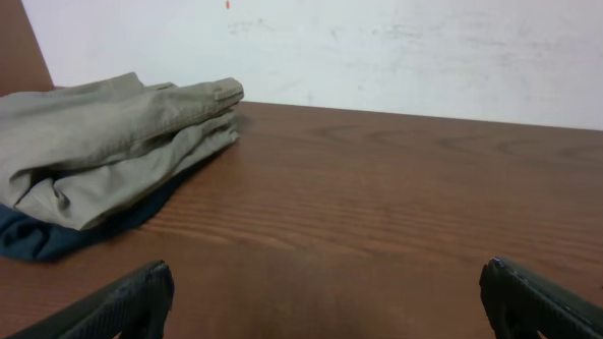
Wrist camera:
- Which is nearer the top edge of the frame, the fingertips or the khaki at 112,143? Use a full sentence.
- The khaki at 112,143 is closer to the top edge than the fingertips.
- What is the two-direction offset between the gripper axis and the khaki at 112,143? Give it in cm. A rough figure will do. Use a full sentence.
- To center the khaki at 112,143 on the tool axis, the gripper moves 21 centimeters left and 5 centimeters down.
